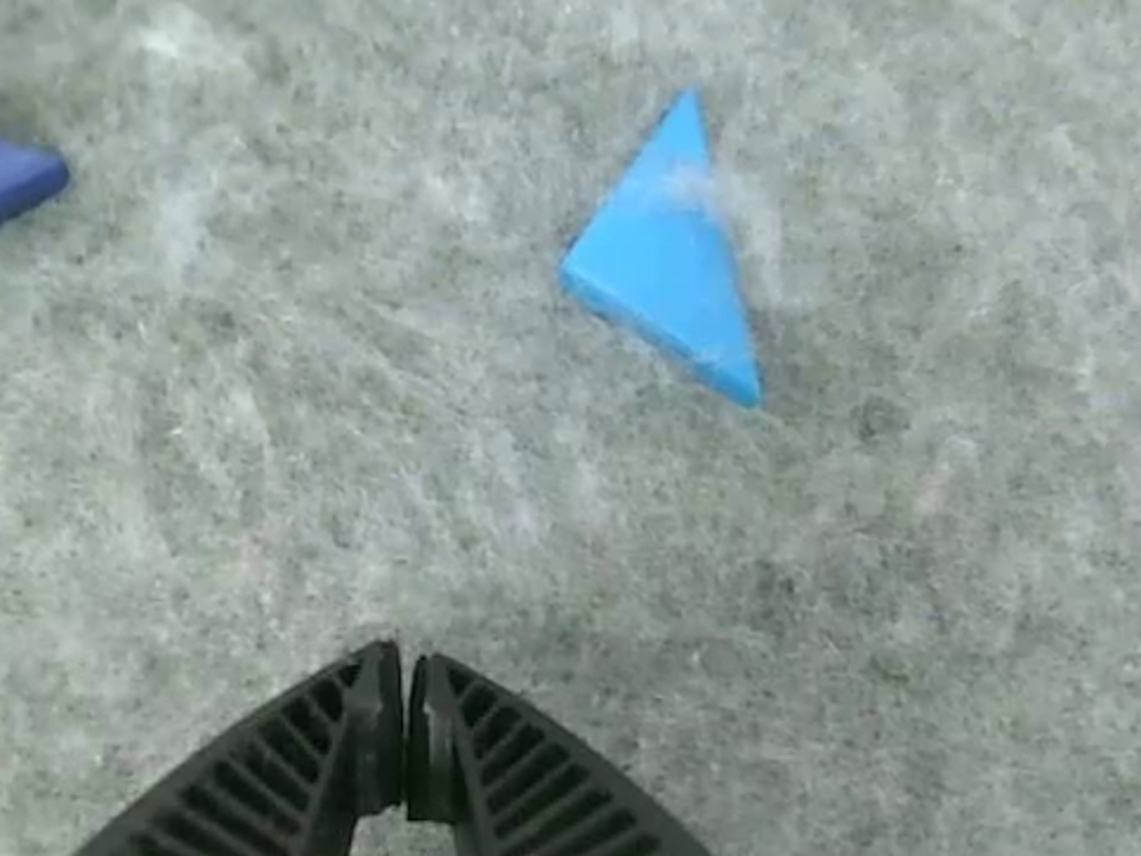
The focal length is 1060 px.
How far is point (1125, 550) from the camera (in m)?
0.173
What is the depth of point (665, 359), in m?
0.163
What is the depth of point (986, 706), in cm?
16.5
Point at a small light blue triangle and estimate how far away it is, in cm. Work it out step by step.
Location: (675, 260)
Opposite edges: (564, 282), (730, 245)
Span in the image = √((730 - 564)² + (282 - 245)²) = 170 px
Physical span ≈ 2.7 cm
Depth = focal length · physical span / span in the image = 1060 · 2.7 / 170 = 16.8 cm
